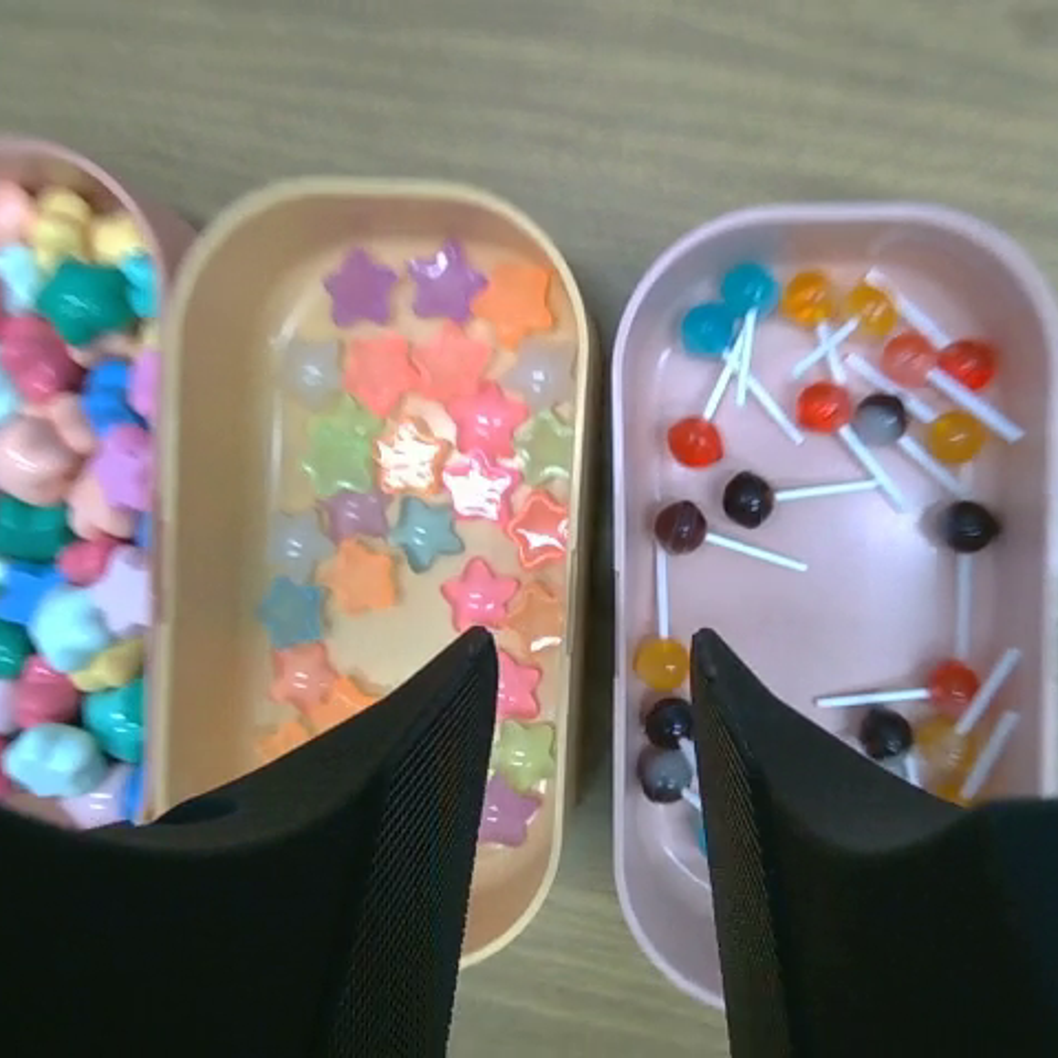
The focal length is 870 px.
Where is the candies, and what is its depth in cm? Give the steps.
Location: (426, 512)
Edge pixels: (405, 498), (437, 556)
Span in the image = sqrt((437 - 405)**2 + (556 - 498)**2) = 66 px
Real span ~ 1.8 cm
Distance from the camera = focal length * real span / span in the image = 870 * 1.8 / 66 = 23.7 cm
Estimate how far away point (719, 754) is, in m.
0.094
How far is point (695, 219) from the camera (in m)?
0.235
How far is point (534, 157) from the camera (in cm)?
23.8
